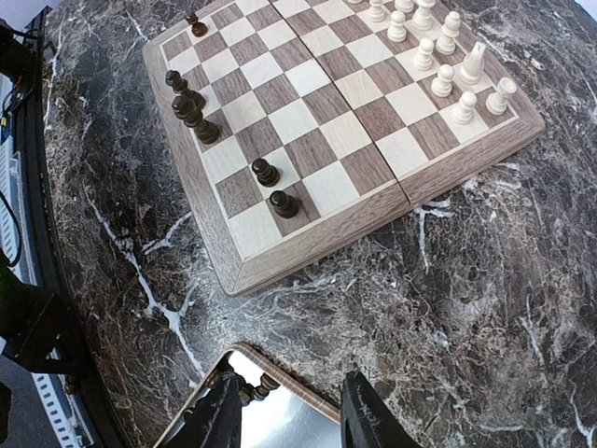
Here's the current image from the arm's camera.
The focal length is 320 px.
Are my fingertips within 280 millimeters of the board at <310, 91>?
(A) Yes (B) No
(A) Yes

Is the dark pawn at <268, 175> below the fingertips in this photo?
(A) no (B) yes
(A) no

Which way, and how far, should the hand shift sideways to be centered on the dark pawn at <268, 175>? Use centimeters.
1.6 centimeters left.

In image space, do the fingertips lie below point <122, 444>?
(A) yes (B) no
(B) no

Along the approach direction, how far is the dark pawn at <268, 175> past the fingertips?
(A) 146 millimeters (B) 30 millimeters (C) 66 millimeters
(A) 146 millimeters

